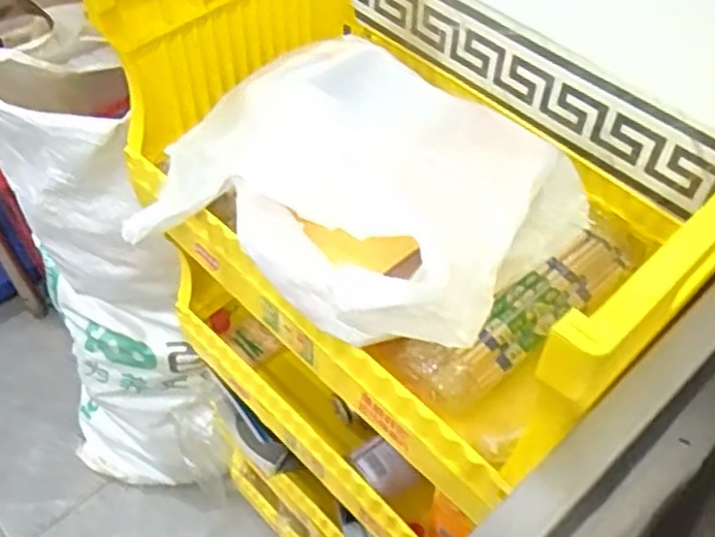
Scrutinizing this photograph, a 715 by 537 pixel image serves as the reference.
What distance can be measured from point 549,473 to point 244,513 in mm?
1030

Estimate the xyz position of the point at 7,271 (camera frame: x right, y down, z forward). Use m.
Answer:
(-0.687, 0.005, 1.436)

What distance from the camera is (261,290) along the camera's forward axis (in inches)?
23.46

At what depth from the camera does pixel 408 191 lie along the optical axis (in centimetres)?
48.2

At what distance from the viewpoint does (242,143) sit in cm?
58.9

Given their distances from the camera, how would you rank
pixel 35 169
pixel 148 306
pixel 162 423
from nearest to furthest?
pixel 35 169, pixel 148 306, pixel 162 423

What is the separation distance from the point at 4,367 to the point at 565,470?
1.401 meters

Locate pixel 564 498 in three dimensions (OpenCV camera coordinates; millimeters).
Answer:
(103, 114, 362)

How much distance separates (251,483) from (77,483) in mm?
395

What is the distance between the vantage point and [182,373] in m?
1.092

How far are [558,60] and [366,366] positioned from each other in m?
0.331

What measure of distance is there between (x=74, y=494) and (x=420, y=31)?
3.516ft

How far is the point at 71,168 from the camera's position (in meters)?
0.834

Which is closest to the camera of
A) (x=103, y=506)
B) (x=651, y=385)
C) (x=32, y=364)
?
(x=651, y=385)

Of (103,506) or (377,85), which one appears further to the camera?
(103,506)

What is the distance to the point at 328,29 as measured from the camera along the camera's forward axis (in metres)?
0.746

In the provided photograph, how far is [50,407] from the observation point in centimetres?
144.1

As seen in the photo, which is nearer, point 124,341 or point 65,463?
point 124,341

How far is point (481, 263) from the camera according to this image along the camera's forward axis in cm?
46.1

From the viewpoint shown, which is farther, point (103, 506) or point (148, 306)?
point (103, 506)

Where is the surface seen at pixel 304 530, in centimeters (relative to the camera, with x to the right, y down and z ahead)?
(-8.2, 40.8, 113.7)

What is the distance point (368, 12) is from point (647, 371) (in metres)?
0.531

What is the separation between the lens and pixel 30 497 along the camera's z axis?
4.432 feet
